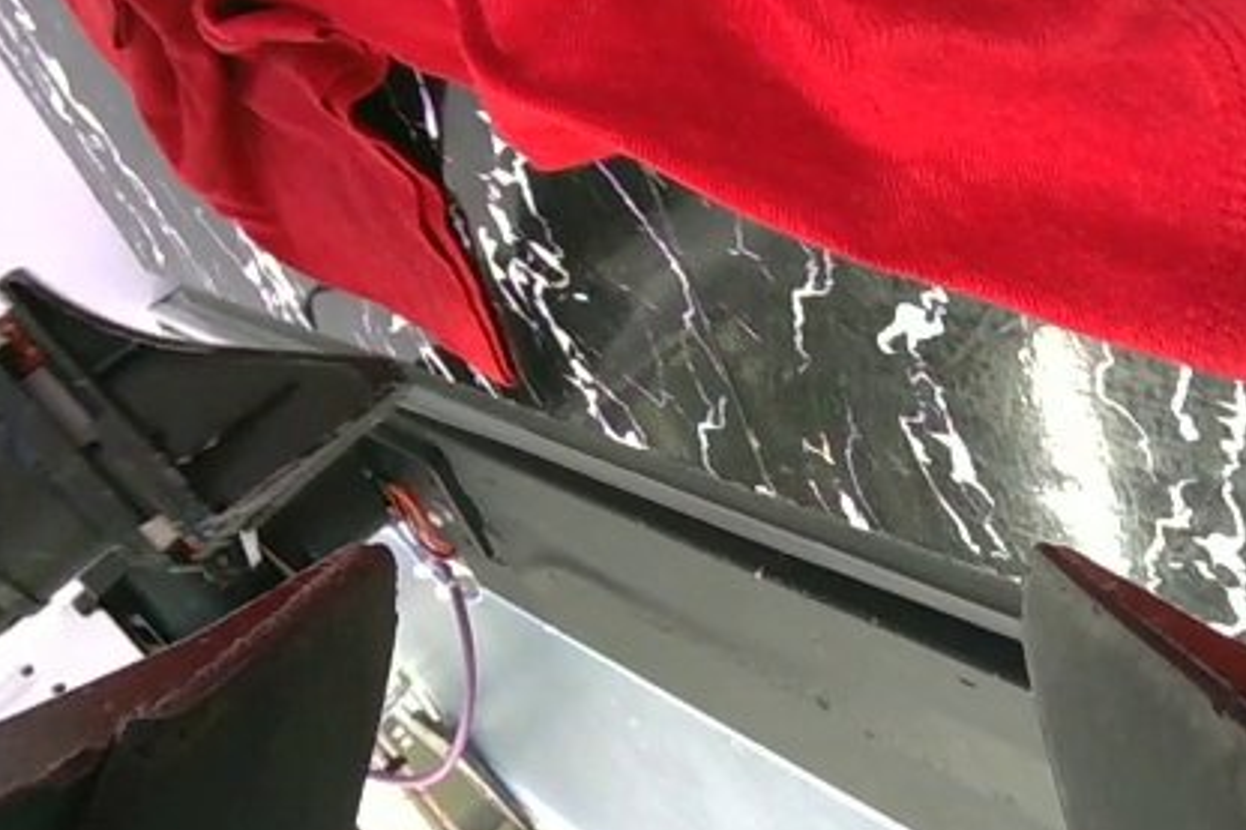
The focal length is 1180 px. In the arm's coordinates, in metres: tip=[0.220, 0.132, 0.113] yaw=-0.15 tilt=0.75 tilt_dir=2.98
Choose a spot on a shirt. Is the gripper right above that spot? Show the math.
Shirt: pixel (888, 13)
Where the gripper would land: (1111, 192)
Error right in the image ~ -0.042 m
Error up in the image ~ 0.020 m
Image right, in the arm's axes = (cos(yaw), sin(yaw)) = (cos(-0.15), sin(-0.15)) = (0.989, -0.149)
Image up, in the arm's axes = (-sin(yaw), cos(yaw)) = (0.149, 0.989)
Move = error right * image right + error up * image up = -0.042 * (0.989, -0.149) + 0.020 * (0.149, 0.989) = (-0.039, 0.026) m
Goal = tip + move = (0.220, 0.132) + (-0.039, 0.026) = (0.181, 0.158) m
Length of the move = sqrt((-0.039)**2 + 0.026**2) = 0.047 m
Lined up (within 0.02 m)? 0.047 >= 0.02, so no
